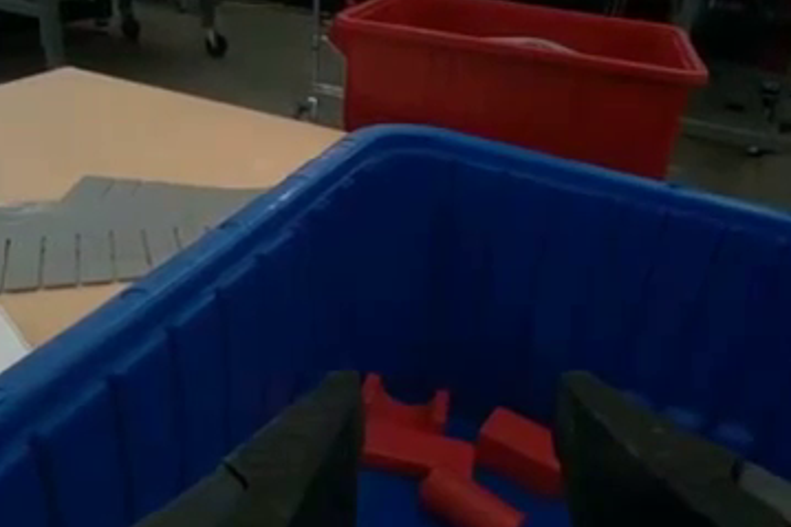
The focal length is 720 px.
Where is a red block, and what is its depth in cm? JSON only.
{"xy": [516, 439], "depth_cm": 46.2}
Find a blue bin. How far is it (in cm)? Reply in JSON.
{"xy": [463, 263], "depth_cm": 44.7}
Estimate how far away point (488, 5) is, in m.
1.396
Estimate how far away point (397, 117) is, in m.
1.157
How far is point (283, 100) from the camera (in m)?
3.365
